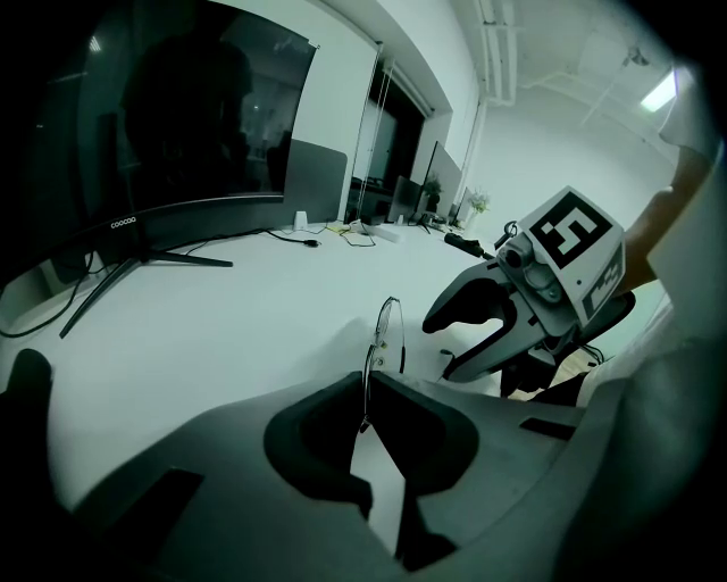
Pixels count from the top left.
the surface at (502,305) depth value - 6.2 inches
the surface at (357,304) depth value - 10.6 inches
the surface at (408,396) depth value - 2.9 inches
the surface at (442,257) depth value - 23.6 inches
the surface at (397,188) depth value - 31.2 inches
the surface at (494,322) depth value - 12.0 inches
